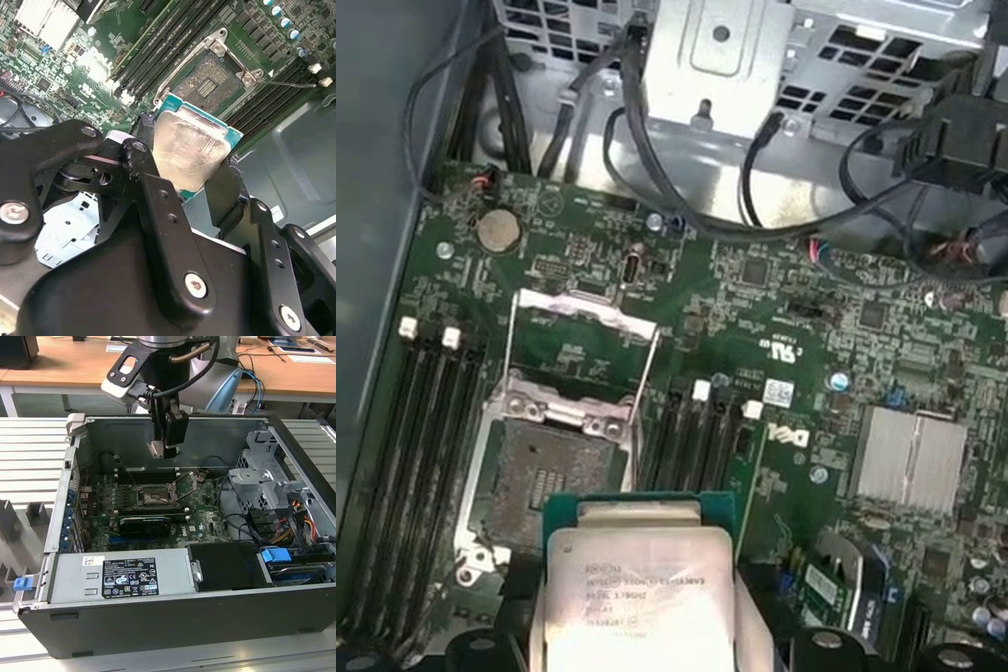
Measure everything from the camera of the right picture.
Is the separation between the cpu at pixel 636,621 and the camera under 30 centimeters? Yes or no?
yes
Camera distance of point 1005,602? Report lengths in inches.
12.8
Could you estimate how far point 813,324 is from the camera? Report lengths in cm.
32.7
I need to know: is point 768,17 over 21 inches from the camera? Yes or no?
no
